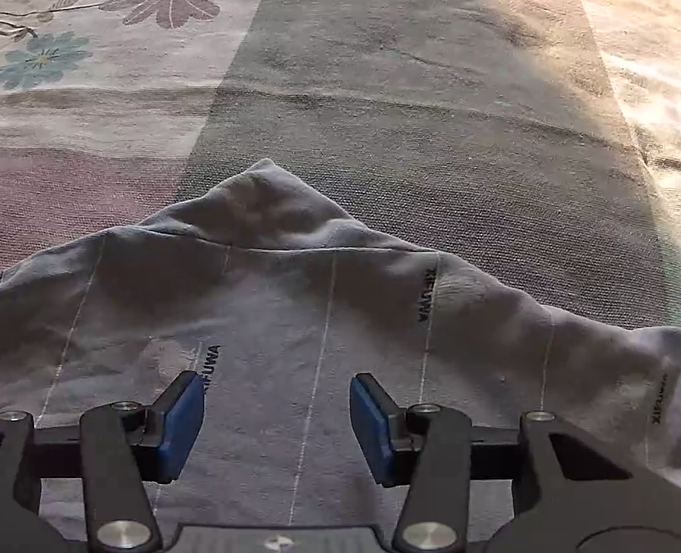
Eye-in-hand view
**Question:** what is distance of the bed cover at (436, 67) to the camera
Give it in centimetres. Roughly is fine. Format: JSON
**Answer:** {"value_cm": 28}

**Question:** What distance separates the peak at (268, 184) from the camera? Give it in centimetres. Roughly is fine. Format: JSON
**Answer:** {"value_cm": 21}

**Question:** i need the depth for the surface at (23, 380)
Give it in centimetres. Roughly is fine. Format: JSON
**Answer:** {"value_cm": 17}

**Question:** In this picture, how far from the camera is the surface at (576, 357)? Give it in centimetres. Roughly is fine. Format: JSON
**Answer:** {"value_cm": 18}

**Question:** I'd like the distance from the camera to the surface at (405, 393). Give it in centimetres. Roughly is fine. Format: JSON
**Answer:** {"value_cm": 18}

